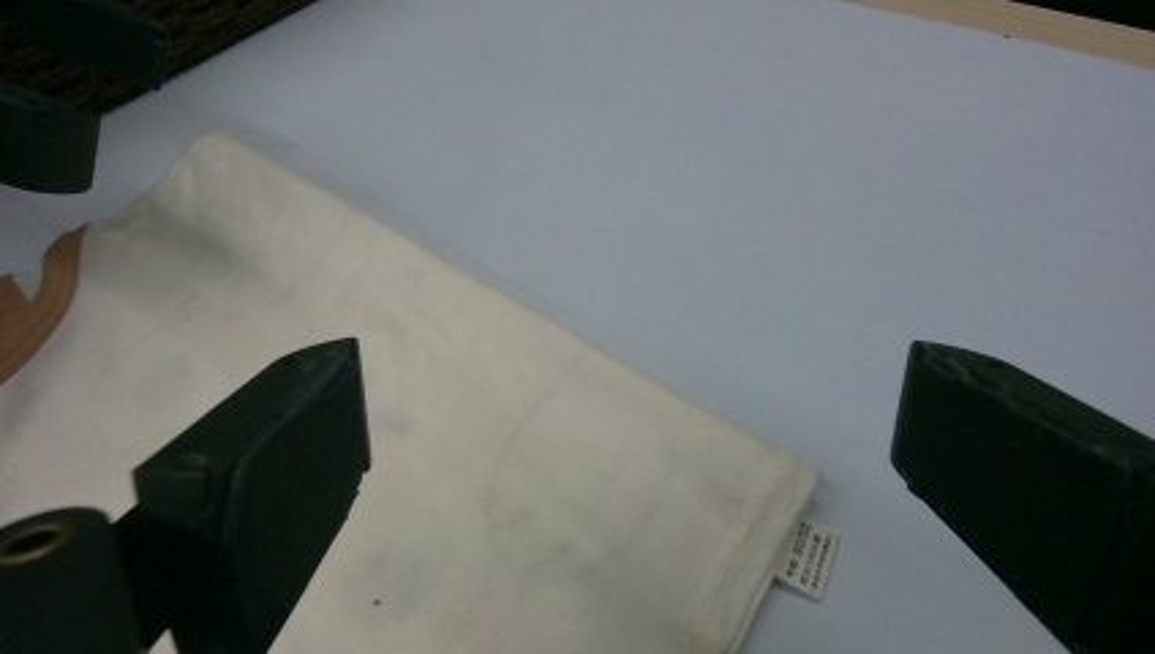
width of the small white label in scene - 1.4 cm
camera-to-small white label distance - 16.2 cm
